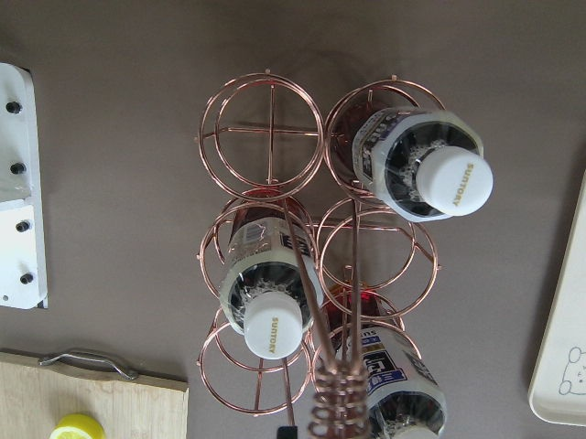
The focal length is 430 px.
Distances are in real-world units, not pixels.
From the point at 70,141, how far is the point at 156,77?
11.1cm

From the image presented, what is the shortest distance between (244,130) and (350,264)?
17.1 centimetres

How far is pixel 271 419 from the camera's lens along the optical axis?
504mm

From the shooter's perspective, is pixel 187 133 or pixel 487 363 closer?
pixel 187 133

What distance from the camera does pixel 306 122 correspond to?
39.9 cm

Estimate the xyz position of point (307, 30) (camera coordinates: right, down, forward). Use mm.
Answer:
(12, -169, 376)

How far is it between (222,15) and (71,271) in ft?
1.022

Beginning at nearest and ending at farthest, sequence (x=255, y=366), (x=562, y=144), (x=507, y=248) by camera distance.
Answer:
(x=562, y=144), (x=507, y=248), (x=255, y=366)

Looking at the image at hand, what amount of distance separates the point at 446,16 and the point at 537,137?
137 millimetres

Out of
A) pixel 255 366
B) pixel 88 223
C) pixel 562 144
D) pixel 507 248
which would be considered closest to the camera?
pixel 562 144

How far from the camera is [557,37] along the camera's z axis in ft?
1.185

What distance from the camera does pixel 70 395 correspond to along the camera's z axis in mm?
497

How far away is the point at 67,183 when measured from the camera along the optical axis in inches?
17.20

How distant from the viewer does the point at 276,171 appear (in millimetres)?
416

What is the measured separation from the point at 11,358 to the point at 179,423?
214mm

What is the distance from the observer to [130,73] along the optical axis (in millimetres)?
399

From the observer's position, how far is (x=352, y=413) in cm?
12.9

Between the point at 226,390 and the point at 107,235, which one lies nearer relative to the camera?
the point at 107,235

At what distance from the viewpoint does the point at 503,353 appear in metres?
0.454

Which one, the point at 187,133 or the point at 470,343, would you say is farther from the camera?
the point at 470,343

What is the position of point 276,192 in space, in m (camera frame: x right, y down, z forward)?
(-0.017, -0.028, 0.405)

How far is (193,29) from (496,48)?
267 millimetres

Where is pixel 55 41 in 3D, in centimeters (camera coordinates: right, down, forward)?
(-22.2, -16.9, 39.6)
